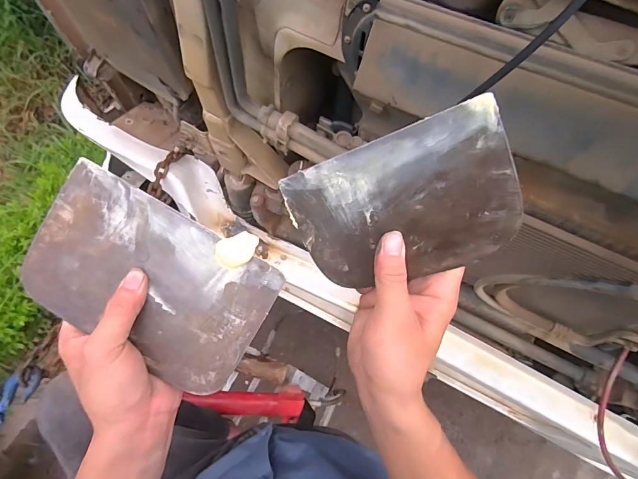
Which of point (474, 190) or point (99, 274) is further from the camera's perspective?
point (99, 274)

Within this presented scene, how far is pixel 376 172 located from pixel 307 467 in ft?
1.102

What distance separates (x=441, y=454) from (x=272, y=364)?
0.842m

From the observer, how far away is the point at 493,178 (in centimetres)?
24.4

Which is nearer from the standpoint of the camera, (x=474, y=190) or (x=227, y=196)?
(x=474, y=190)

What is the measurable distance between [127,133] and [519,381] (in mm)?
1335

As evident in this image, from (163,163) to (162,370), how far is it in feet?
2.816

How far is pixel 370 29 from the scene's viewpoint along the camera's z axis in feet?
1.281

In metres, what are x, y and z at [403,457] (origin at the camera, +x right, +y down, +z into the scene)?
(0.065, 0.168, 0.293)

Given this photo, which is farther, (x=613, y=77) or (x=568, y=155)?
(x=568, y=155)

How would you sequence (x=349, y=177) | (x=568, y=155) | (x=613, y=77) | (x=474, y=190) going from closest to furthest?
(x=474, y=190), (x=349, y=177), (x=613, y=77), (x=568, y=155)

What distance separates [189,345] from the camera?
29.0 cm

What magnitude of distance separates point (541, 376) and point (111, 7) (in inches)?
51.30

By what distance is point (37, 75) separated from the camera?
2.266 m

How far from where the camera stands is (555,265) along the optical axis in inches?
27.71

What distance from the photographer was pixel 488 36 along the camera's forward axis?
1.132 feet

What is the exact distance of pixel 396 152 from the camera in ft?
0.855

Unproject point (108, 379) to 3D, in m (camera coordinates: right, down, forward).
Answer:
(-0.143, 0.095, 0.258)

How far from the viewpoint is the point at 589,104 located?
33.6 centimetres

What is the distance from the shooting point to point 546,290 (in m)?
0.793

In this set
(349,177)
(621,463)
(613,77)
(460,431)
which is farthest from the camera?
(460,431)

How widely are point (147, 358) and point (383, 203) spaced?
0.700 ft

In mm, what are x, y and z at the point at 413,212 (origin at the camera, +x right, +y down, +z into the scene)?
(67, -19, 270)
